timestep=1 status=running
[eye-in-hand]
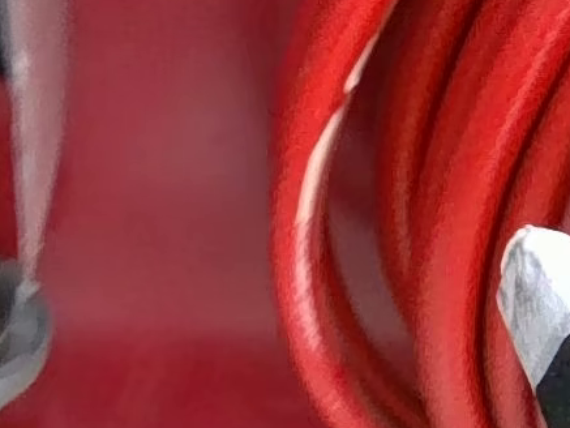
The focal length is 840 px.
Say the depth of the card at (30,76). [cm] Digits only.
21.4
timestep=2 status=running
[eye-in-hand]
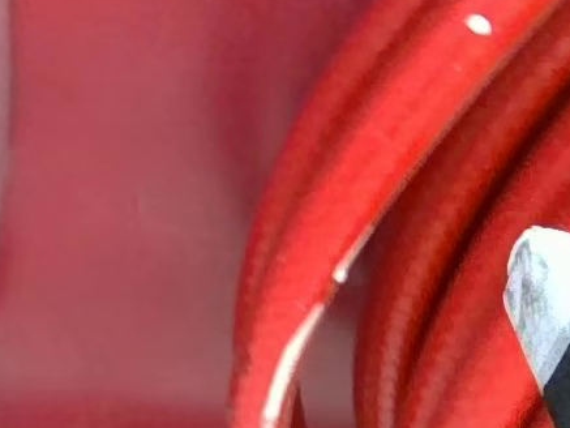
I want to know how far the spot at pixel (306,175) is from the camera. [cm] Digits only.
22.0
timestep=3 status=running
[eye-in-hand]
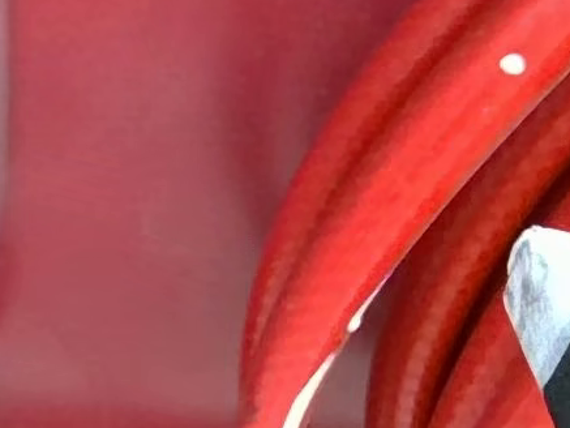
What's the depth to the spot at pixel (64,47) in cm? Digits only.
25.6
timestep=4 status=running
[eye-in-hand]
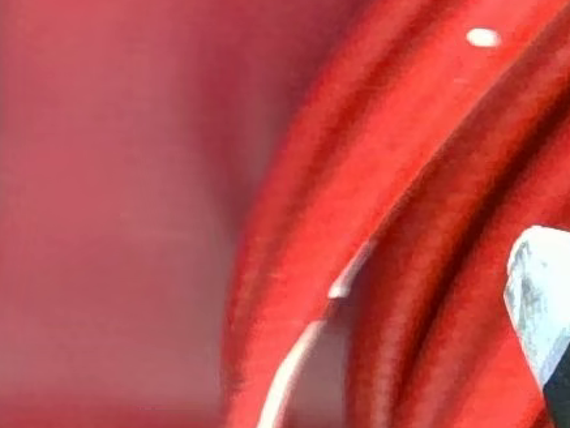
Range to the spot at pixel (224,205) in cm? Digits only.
31.2
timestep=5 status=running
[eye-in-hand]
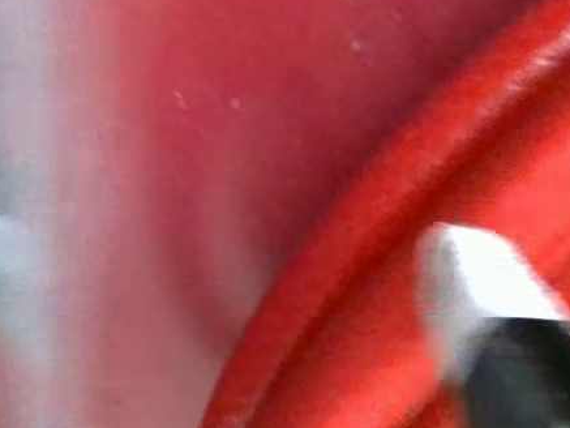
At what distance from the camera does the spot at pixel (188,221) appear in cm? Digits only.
23.7
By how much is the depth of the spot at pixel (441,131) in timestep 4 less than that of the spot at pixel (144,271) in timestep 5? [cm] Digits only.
5.8
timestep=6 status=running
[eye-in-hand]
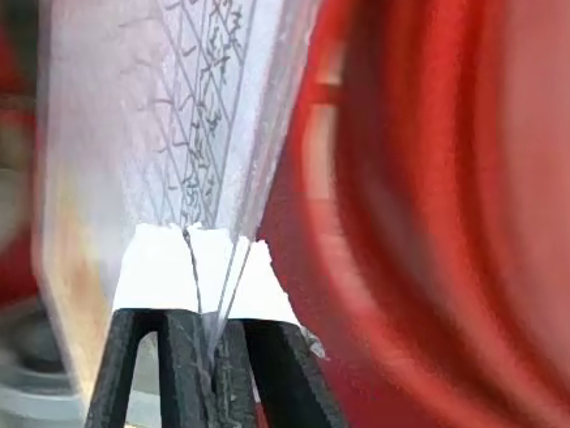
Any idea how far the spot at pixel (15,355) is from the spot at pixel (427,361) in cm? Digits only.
20.6
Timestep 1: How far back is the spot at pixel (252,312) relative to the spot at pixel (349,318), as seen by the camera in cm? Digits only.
10.9
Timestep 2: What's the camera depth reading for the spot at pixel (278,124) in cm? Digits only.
30.1
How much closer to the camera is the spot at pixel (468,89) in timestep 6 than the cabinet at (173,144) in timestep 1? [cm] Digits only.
8.3
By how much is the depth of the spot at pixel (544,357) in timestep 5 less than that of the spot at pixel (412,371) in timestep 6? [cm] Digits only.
27.9
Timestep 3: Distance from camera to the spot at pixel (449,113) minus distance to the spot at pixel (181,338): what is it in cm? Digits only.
-16.5
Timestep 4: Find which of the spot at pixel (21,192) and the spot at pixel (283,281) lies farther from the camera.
spot at pixel (21,192)
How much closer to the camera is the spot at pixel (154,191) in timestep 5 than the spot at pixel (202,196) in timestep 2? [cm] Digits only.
8.7
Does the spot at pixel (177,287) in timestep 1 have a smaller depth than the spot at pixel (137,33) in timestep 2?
No.
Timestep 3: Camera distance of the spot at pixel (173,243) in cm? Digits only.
30.8
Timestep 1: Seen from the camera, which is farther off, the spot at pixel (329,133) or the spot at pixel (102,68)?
spot at pixel (102,68)
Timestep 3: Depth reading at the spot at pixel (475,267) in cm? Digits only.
20.9
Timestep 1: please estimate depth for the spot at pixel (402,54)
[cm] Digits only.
29.0
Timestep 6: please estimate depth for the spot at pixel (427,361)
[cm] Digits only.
37.9
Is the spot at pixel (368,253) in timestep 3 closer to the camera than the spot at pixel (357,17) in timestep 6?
Yes.
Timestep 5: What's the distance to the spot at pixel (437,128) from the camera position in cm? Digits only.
15.7
